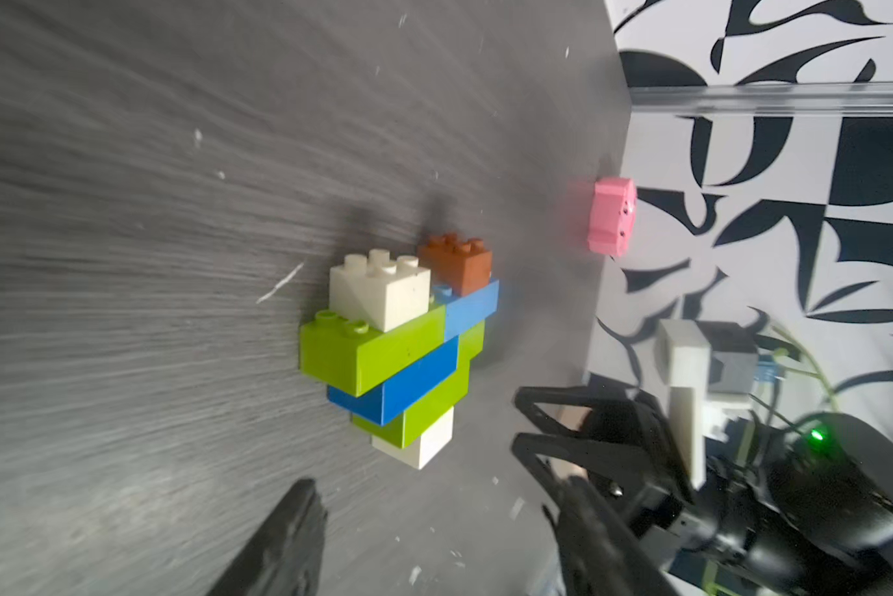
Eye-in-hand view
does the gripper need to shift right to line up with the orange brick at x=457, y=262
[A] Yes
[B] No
A
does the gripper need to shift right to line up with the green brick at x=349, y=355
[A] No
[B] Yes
A
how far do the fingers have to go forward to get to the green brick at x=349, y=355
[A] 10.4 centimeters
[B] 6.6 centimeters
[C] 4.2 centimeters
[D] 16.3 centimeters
B
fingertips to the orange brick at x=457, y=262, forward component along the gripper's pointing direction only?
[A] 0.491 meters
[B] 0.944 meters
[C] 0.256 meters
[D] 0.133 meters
D
